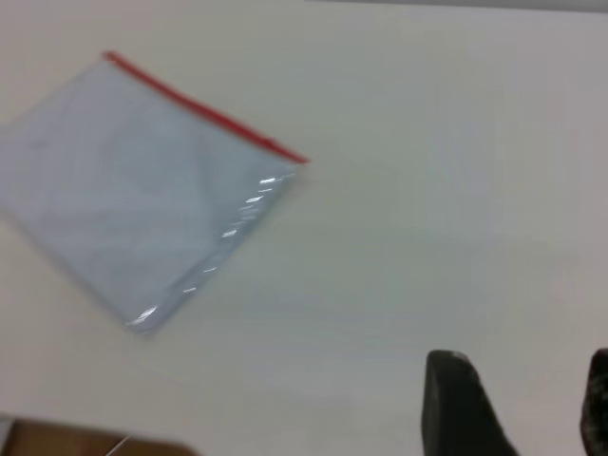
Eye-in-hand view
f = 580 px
Depth to the bag located at 134,190, please. I need it in meters. Digits only. It may not be in the frame, in which case answer "None". 0.596
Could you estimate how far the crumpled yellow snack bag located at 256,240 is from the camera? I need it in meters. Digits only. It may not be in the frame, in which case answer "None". None
What's the distance to point 197,277 from the camera position? I need it in meters. Digits only. 0.542
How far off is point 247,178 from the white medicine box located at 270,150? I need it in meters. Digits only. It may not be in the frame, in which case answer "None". None
